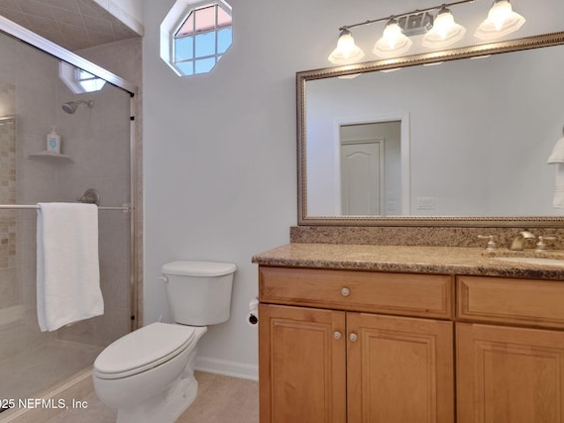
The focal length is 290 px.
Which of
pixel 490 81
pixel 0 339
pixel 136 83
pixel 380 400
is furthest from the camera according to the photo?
pixel 136 83

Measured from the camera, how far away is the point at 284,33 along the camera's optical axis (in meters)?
1.71

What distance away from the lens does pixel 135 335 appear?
4.90 ft

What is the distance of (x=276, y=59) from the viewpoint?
5.67ft

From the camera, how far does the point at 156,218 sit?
2.03 m

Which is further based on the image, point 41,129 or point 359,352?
point 41,129

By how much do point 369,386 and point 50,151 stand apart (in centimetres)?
216

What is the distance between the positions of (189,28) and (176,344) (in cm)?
203

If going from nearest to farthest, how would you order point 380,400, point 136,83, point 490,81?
point 380,400 < point 490,81 < point 136,83

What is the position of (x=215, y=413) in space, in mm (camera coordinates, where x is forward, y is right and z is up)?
(1512, -344, -1056)

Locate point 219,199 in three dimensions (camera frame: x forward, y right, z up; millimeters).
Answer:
(1867, -399, 76)

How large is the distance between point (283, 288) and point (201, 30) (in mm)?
1853

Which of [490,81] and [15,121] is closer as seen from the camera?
[490,81]

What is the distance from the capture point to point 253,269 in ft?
5.92

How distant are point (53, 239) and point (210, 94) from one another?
1192 mm

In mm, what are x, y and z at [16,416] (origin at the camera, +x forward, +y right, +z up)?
(1440, -1274, -987)

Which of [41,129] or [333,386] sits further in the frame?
[41,129]

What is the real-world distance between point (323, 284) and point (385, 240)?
1.89ft

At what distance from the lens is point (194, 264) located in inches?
70.9

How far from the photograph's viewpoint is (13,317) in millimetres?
1700

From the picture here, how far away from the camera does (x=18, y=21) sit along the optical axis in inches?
75.1

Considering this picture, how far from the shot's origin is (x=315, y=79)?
5.37 feet

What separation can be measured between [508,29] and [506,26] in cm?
2
